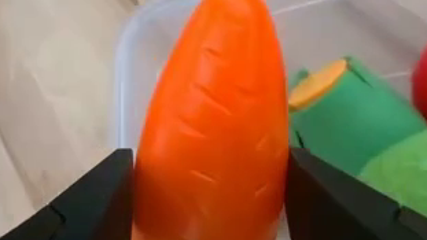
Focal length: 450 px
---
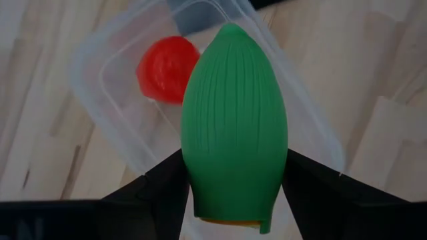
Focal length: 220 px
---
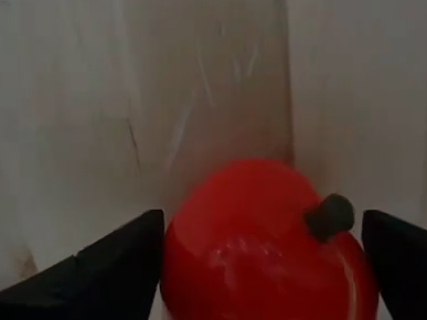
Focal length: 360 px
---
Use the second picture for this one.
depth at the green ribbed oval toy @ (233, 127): 0.078 m
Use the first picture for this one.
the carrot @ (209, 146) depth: 0.093 m
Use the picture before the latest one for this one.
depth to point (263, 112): 0.080 m
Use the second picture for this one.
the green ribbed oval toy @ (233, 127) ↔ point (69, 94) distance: 0.202 m
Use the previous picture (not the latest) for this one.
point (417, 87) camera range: 0.233 m
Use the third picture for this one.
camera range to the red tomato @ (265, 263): 0.080 m
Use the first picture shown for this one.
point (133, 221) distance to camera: 0.101 m
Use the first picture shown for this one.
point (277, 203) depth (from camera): 0.103 m
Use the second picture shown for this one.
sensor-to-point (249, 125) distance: 0.079 m
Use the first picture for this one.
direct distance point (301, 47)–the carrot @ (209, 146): 0.159 m
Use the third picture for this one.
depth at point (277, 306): 0.079 m
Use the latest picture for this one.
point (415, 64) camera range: 0.111 m
